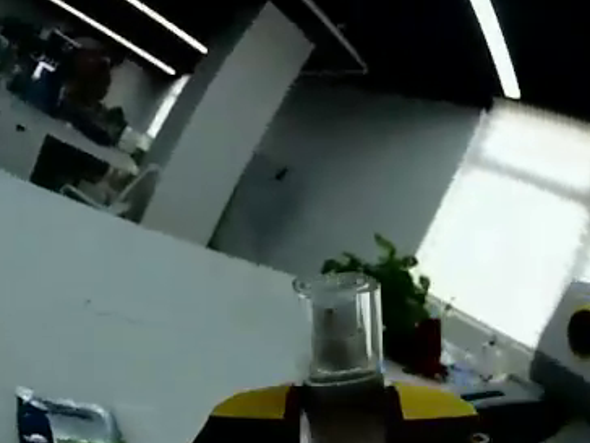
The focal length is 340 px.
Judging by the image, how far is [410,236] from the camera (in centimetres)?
267.2

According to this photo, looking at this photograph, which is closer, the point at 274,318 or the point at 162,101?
the point at 274,318

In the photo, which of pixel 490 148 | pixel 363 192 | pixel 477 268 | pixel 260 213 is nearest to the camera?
pixel 477 268

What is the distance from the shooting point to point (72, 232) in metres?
0.728

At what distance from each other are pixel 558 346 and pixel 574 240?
2.508 meters

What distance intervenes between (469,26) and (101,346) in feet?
9.875

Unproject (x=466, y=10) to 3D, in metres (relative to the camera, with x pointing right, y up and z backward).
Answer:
(1.259, 1.664, -2.057)

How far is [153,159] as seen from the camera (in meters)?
2.947

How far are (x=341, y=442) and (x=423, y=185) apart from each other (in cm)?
286.6

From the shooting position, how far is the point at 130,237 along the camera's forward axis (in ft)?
3.145

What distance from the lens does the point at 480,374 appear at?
1281 millimetres

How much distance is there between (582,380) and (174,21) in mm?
5548

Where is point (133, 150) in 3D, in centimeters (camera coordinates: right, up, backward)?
(-238.5, 103.0, -457.2)

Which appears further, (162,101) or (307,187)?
(162,101)

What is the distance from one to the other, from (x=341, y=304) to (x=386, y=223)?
2.847 metres

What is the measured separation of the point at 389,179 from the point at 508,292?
4.659ft

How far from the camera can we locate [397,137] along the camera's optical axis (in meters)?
3.033

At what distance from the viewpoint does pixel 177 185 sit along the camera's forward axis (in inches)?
113.45

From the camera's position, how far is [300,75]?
13.933ft

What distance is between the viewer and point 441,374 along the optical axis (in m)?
0.992

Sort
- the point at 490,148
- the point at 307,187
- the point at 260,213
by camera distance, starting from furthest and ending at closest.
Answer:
1. the point at 260,213
2. the point at 307,187
3. the point at 490,148

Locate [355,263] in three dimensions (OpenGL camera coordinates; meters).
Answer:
(0.197, -0.138, -1.104)

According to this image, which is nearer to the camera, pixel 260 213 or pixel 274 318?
pixel 274 318
